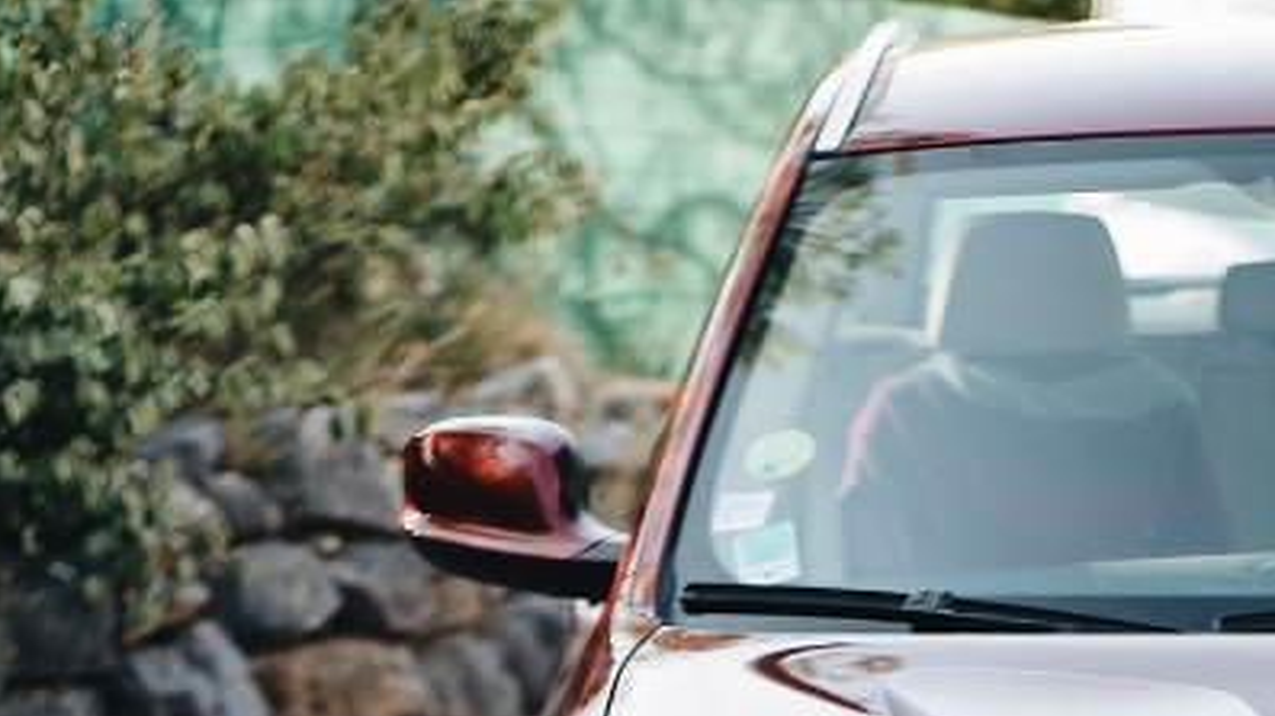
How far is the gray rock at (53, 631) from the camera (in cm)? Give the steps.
Opposite edges: (6, 627), (118, 627)
Real size ≈ 29.8 cm
Size in pixels = 118 − 6 = 112 px
Focal length ≈ 2300 px
Depth = focal length × real size / size in pixels = 2300 × 29.8 / 112 = 612.0 cm
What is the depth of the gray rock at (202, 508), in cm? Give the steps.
Opposite edges: (164, 504), (225, 515)
Real size ≈ 17.4 cm
Size in pixels = √((225 − 164)² + (515 − 504)²) = 62 px
Depth = focal length × real size / size in pixels = 2300 × 17.4 / 62 = 645.5 cm
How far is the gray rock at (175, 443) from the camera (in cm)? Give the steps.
Opposite edges: (136, 449), (226, 448)
Real size ≈ 26.6 cm
Size in pixels = √((226 − 136)² + (449 − 448)²) = 90 px
Depth = focal length × real size / size in pixels = 2300 × 26.6 / 90 = 679.8 cm
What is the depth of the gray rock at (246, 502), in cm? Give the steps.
Opposite edges: (221, 471), (266, 537)
Real size ≈ 23.7 cm
Size in pixels = √((266 − 221)² + (537 − 471)²) = 80 px
Depth = focal length × real size / size in pixels = 2300 × 23.7 / 80 = 681.4 cm
